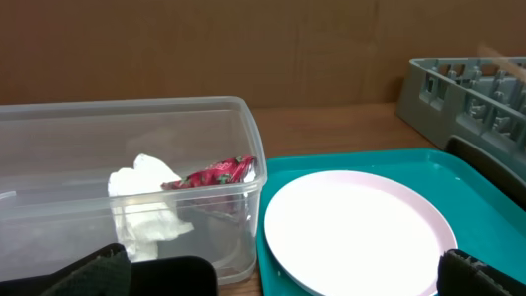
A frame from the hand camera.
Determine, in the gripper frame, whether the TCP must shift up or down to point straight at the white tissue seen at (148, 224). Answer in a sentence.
In the gripper's frame, the vertical direction toward the white tissue seen at (148, 224) is down.
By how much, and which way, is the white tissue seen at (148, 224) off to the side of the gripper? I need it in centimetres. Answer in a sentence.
The horizontal offset in the image from the tool tip to the white tissue seen at (148, 224) is 10.1 cm left.
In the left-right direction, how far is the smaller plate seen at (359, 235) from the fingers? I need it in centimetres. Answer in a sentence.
Lining my fingers up with the smaller plate seen at (359, 235) takes a sideways move of 7.5 cm right.
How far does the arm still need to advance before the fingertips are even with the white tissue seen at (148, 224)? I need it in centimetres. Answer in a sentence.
The axial distance from the jaws to the white tissue seen at (148, 224) is 11.8 cm.
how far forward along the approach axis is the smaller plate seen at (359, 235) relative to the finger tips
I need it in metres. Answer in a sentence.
The fingertips would draw level with the smaller plate seen at (359, 235) after a forward move of 0.187 m.
